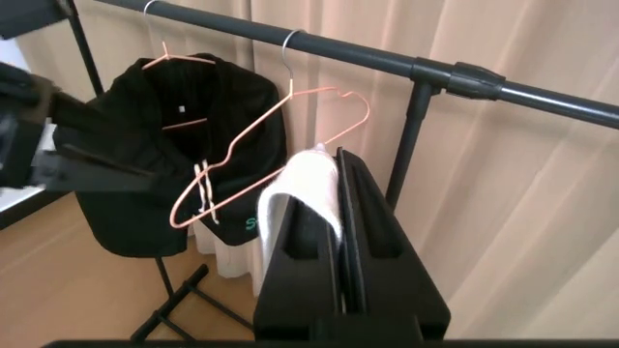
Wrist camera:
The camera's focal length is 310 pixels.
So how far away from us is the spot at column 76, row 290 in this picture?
134.1 cm from the camera.
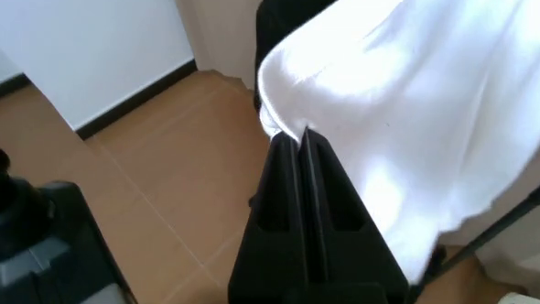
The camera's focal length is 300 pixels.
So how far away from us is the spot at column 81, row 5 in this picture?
129.3 cm from the camera.
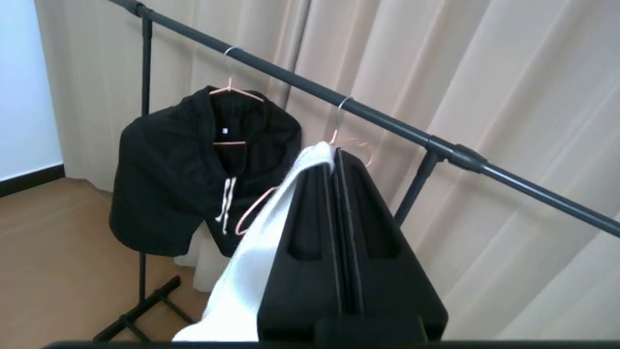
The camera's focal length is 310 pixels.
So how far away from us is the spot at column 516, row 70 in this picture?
63.4 cm from the camera.
